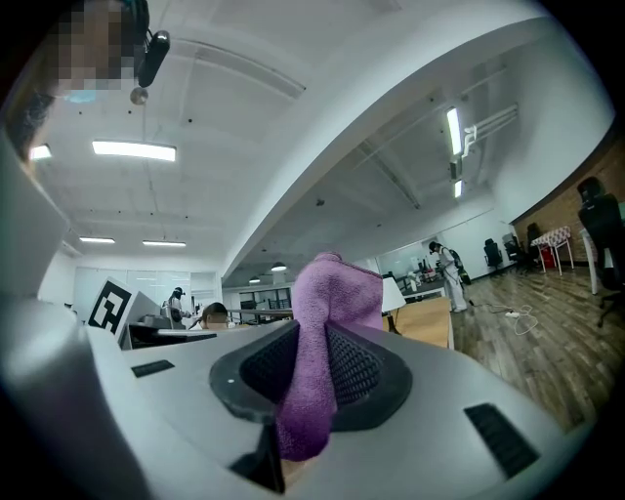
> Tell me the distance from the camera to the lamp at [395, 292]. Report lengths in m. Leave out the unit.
0.76
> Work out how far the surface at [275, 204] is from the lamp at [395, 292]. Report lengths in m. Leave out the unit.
1.49
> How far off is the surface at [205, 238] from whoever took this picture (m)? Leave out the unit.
4.96
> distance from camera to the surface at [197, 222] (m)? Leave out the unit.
3.96
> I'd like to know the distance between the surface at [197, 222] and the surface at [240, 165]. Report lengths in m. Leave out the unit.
2.67
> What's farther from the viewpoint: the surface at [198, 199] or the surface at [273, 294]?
surface at [273, 294]
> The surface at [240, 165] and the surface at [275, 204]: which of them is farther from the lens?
surface at [240, 165]
